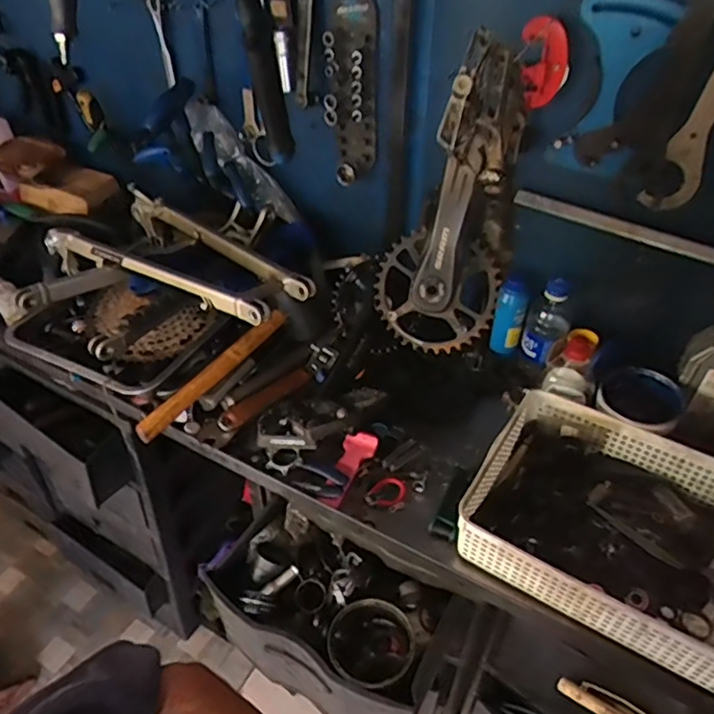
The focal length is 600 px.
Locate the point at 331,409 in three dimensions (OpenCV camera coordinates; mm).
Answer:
(-33, 67, 774)

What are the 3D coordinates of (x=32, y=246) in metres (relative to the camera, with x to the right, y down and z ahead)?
(-0.551, -0.189, 1.021)

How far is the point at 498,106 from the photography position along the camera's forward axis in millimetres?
508

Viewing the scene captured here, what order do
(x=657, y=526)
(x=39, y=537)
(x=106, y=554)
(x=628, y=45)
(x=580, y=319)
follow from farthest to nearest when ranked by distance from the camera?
(x=39, y=537), (x=106, y=554), (x=580, y=319), (x=657, y=526), (x=628, y=45)

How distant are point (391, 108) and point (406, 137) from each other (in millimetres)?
44

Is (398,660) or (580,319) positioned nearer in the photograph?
(398,660)

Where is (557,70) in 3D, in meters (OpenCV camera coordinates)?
(0.232, -0.331, 0.695)

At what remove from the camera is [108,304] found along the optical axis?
2.920ft

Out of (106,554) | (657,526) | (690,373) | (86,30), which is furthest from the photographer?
(106,554)

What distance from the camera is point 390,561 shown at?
2.417 feet

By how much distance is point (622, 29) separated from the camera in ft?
2.14

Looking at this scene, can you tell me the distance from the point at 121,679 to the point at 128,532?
101.6cm

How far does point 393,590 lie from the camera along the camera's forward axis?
82.0 cm

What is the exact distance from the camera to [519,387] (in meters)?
0.94

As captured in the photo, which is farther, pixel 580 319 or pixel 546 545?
pixel 580 319

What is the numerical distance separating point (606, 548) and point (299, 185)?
2.338 feet

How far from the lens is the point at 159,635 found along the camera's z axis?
4.891ft

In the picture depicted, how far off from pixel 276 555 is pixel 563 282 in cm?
54.8

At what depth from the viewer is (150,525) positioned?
1.19m

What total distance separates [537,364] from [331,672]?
51.2cm

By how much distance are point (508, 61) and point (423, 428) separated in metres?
0.49

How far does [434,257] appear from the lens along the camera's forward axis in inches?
24.88

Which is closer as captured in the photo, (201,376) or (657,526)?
(657,526)
